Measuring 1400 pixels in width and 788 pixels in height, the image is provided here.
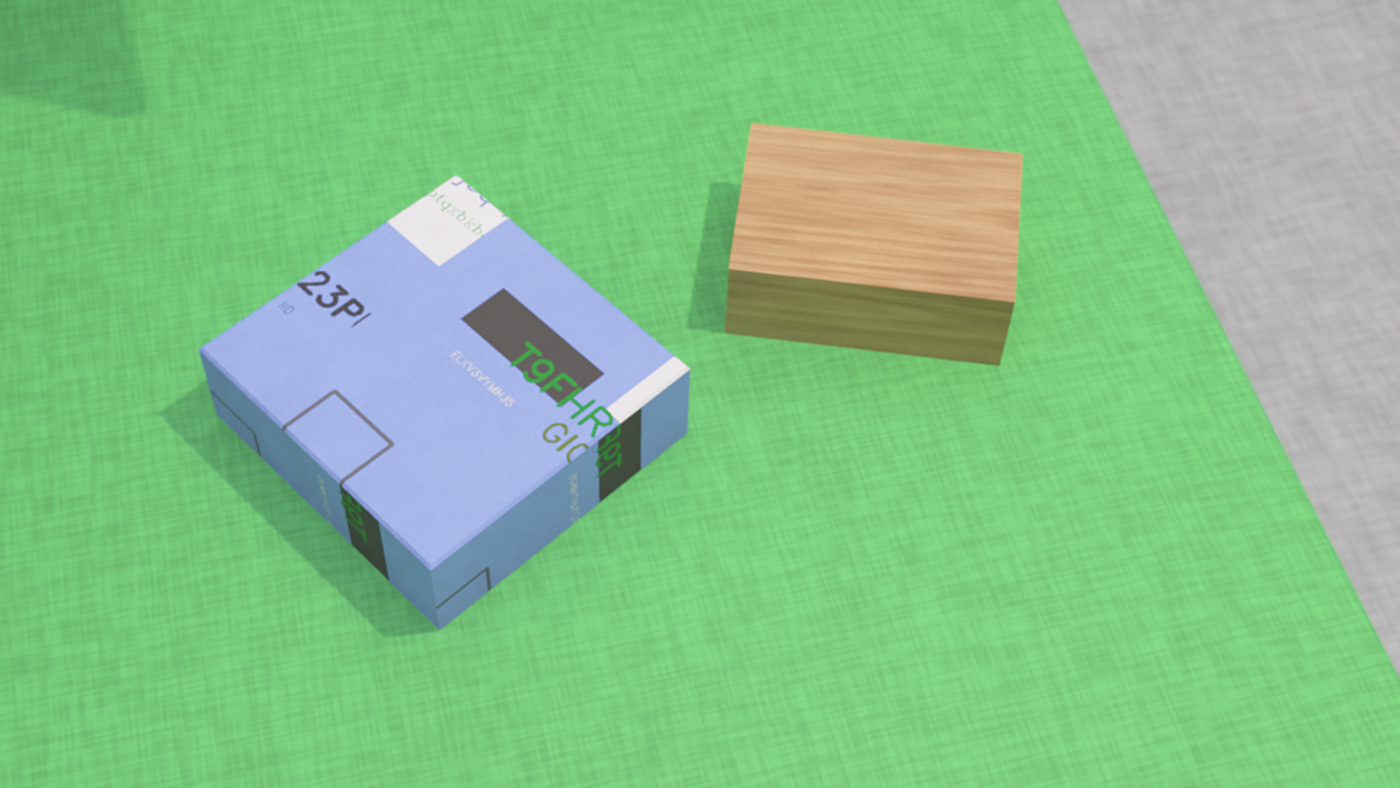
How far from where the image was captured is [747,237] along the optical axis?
529 mm

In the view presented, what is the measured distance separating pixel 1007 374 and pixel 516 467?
0.448ft

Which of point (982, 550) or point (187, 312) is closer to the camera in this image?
point (982, 550)

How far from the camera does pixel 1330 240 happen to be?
5.131 ft

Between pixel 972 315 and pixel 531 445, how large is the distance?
4.70 inches

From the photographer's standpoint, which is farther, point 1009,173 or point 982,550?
point 1009,173

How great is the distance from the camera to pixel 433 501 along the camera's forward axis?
478 mm

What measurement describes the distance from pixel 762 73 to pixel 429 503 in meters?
0.189

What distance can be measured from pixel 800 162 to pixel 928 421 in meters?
0.076

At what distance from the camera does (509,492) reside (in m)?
0.480

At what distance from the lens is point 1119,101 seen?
1.643m

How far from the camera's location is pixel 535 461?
48.5 centimetres

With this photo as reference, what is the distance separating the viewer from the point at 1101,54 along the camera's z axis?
1.673m

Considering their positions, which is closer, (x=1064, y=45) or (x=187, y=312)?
(x=187, y=312)

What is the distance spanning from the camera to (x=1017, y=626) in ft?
1.625

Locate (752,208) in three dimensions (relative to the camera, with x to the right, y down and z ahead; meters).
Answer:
(0.014, -0.048, 0.535)

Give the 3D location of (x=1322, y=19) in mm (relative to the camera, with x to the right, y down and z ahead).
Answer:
(511, -307, 1704)
